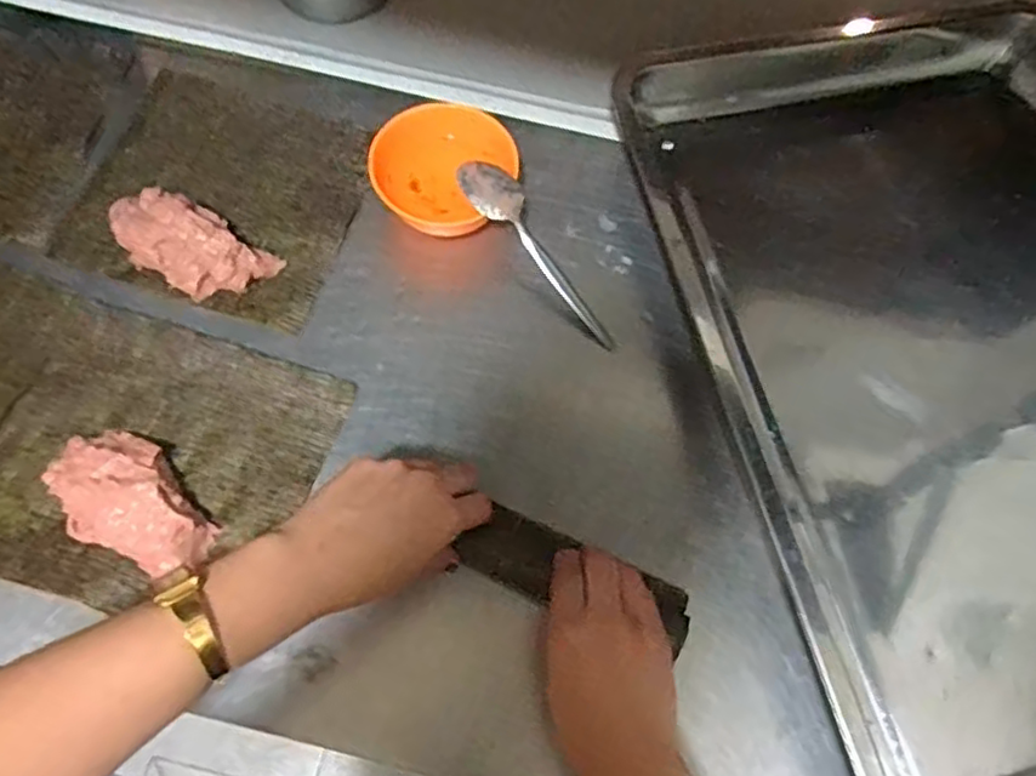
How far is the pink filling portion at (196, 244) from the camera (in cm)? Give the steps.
Edges: (113, 202), (252, 282)
Real size parallel to the image plane ≈ 11.6 cm
Size in pixels = √((252 − 113)² + (282 − 202)²) = 160 px
Focal length ≈ 750 px
Distance from the camera = focal length × real size / size in pixels = 750 × 11.6 / 160 = 54.4 cm
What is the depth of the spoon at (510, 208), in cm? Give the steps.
Edges: (456, 174), (613, 345)
Real size parallel to the image plane ≈ 16.9 cm
Size in pixels = √((613 − 456)² + (345 − 174)²) = 232 px
Distance from the camera = focal length × real size / size in pixels = 750 × 16.9 / 232 = 54.6 cm
